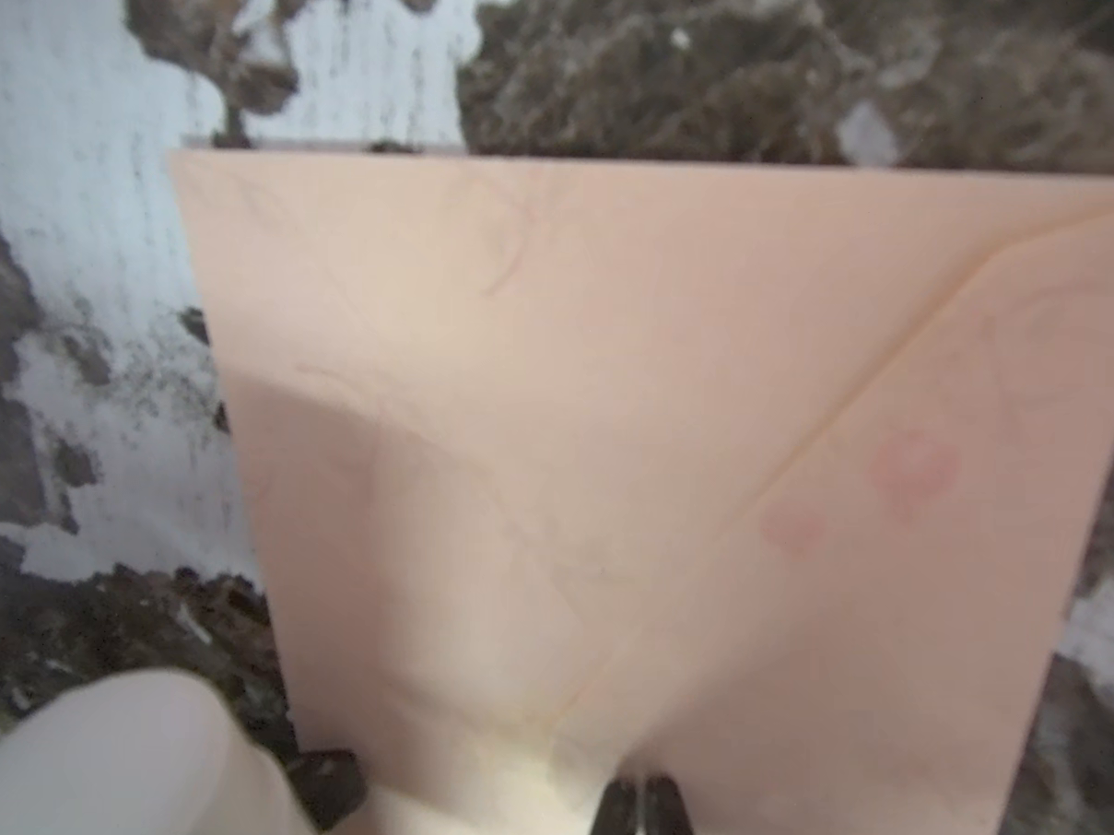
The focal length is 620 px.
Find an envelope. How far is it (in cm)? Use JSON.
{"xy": [675, 440], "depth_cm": 7.5}
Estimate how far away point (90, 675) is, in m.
0.120
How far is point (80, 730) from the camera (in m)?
0.063
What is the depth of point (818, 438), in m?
0.071
